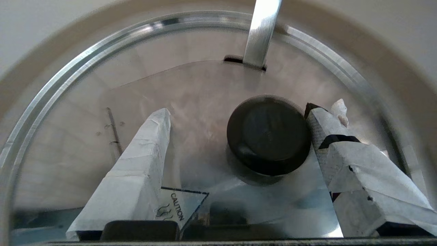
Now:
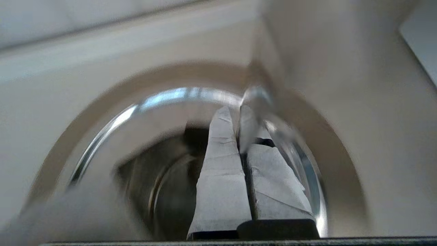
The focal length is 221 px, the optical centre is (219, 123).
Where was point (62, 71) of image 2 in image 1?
out of view
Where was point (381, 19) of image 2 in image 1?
out of view
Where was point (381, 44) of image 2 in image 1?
out of view
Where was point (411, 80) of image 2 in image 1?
out of view
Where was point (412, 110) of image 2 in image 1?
out of view
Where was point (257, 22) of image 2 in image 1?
out of view
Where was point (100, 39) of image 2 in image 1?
out of view
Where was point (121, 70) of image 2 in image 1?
out of view
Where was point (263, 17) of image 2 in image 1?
out of view
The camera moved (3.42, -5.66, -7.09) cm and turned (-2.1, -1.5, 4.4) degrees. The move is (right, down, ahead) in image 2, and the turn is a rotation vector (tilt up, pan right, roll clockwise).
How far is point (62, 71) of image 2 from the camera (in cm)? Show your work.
In image 1: out of view, so can't triangulate
Depth ≈ 26.0 cm
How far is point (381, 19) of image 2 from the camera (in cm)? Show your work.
In image 1: out of view, so can't triangulate
Depth ≈ 26.1 cm
